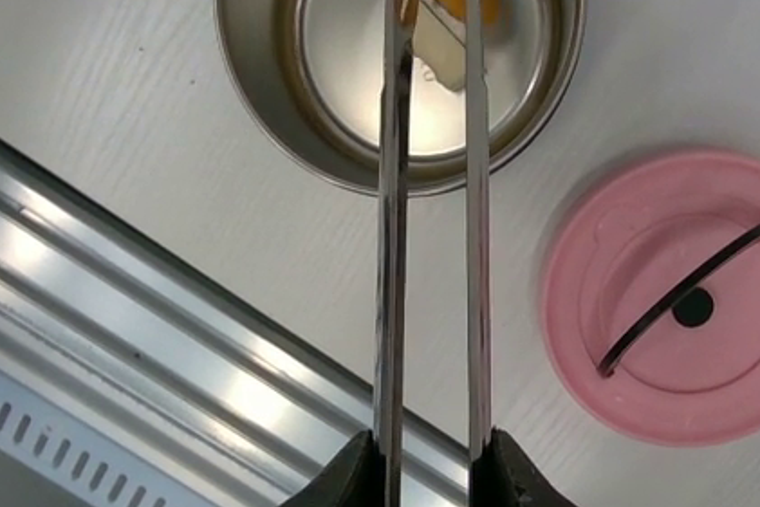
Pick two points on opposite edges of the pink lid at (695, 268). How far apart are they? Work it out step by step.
Real span ≈ 12.4 cm
Edges: (695, 150), (695, 444)
Span in pixels = 444 - 150 = 294 px
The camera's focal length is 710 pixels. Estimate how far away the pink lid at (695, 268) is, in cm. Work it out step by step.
Depth = focal length × real span / span in pixels = 710 × 12.4 / 294 = 29.9 cm
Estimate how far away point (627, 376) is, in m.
0.30
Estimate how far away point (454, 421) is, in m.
0.33
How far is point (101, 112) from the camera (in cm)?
30.4
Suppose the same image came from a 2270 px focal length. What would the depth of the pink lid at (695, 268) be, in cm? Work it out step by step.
Depth = focal length × real span / span in pixels = 2270 × 12.4 / 294 = 95.7 cm
